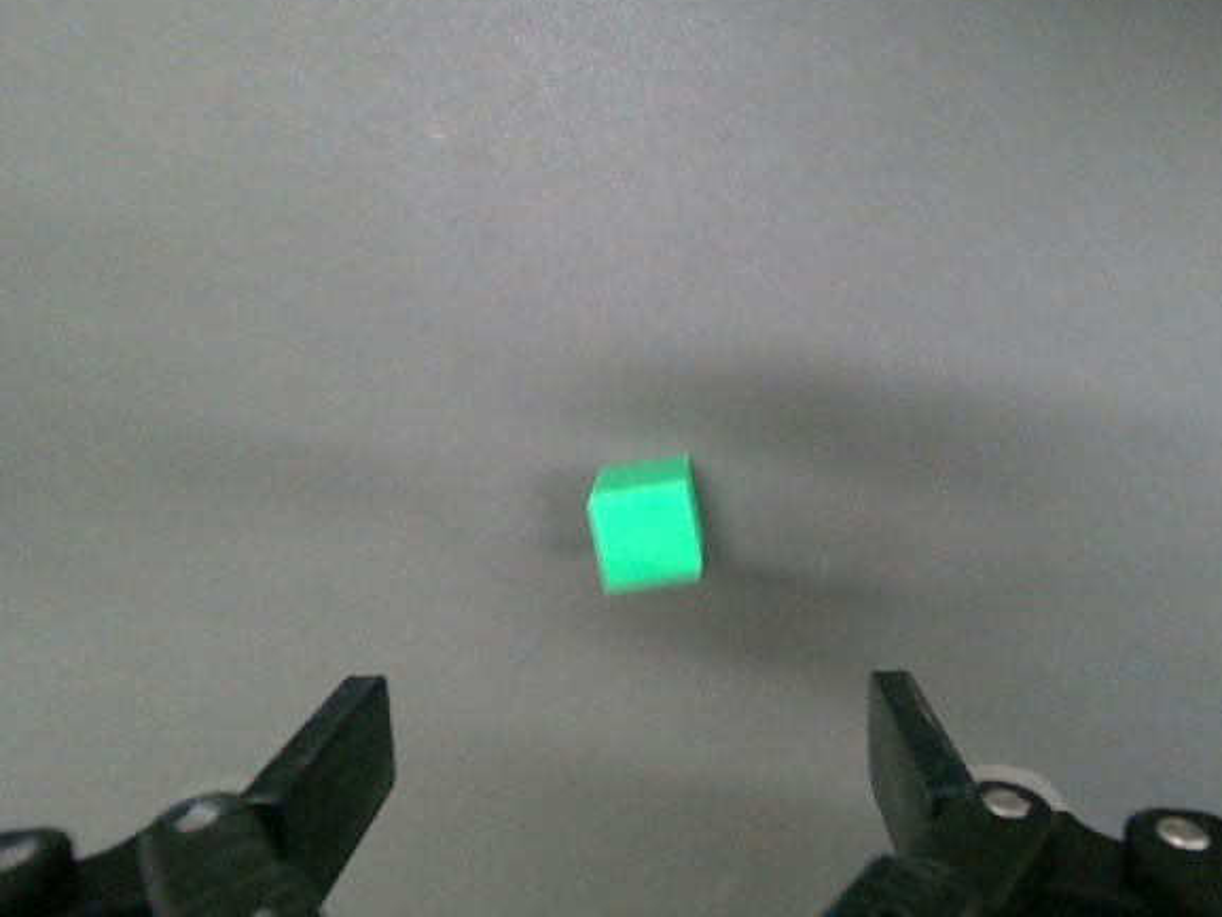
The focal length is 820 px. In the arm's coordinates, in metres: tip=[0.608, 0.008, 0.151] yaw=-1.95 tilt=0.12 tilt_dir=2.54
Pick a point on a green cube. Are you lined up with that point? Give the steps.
Green cube: at (642, 502)
Spot straight below the gripper: (663, 522)
Error right in the picture ~ -0.007 m
Error up in the picture ~ 0.008 m
Picture right, in the arm's axes = (cos(yaw), sin(yaw)) = (cos(-1.95), sin(-1.95)) = (-0.370, -0.929)
Picture up, in the arm's axes = (-sin(yaw), cos(yaw)) = (0.929, -0.370)
Move = error right * picture right + error up * picture up = -0.007 * (-0.370, -0.929) + 0.008 * (0.929, -0.370) = (0.010, 0.004) m
Target = tip + move = (0.608, 0.008) + (0.010, 0.004) = (0.618, 0.012) m
Length of the move = sqrt(0.010**2 + 0.004**2) = 0.011 m
Lined up (within 0.02 m)? 0.011 < 0.02, so yes
